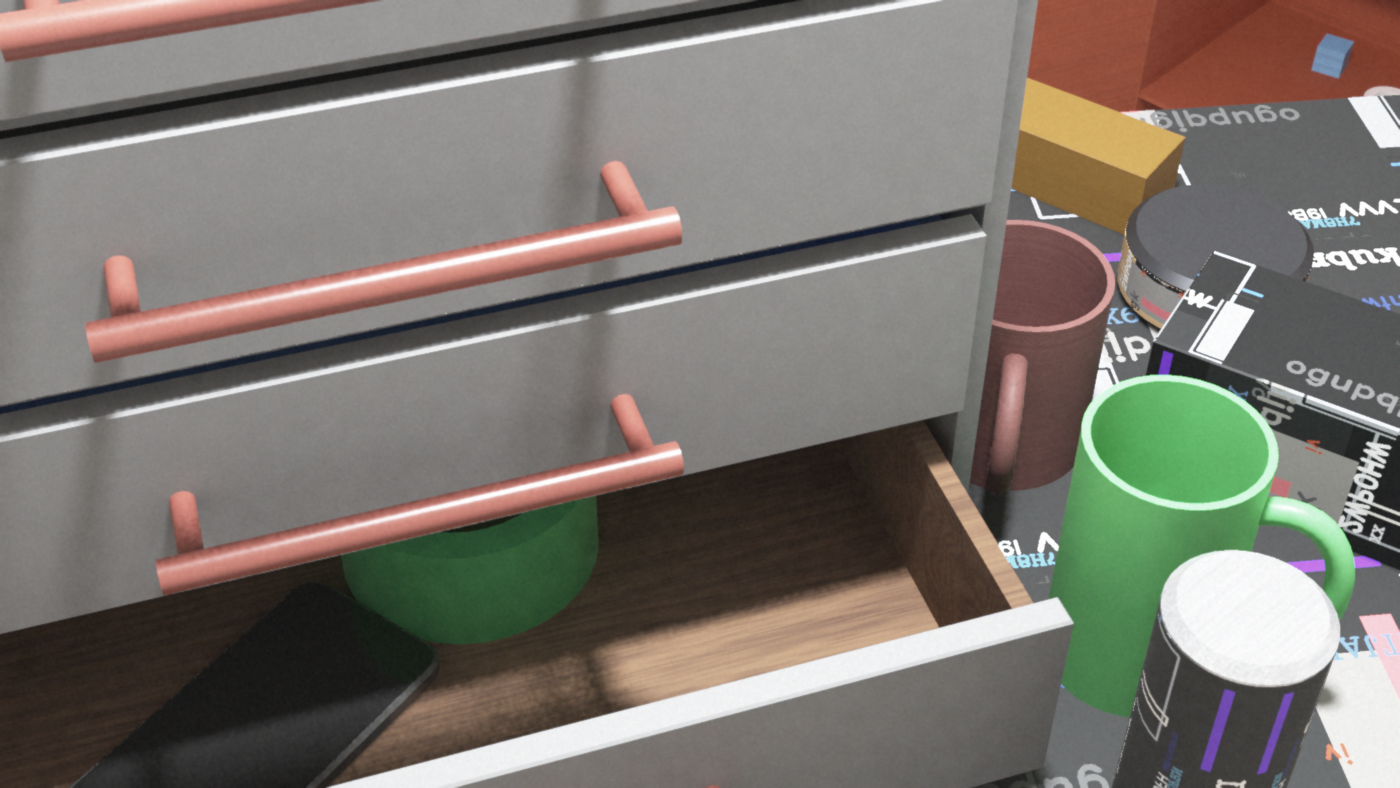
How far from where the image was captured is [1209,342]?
29.26 inches

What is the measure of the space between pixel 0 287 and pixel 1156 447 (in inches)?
15.94

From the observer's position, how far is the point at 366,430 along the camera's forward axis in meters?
0.581

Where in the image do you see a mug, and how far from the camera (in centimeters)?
[1040, 358], 72.9 centimeters

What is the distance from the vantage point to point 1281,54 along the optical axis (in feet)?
6.363

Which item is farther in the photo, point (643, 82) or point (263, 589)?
point (263, 589)

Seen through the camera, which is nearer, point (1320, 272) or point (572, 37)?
point (572, 37)

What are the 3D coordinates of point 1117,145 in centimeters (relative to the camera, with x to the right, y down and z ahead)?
(20.2, -12.0, 89.9)

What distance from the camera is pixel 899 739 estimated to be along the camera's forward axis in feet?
2.042

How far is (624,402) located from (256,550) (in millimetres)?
126

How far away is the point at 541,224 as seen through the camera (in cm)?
54.9

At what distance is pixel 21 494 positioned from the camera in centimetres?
55.4

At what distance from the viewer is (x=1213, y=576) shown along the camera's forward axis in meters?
0.566

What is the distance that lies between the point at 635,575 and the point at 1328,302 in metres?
0.305

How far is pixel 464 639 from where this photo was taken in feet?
2.303

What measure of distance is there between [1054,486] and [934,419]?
0.327 ft

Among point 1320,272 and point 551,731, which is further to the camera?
point 1320,272

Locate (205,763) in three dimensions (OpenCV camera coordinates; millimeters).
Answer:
(-174, 130, 653)
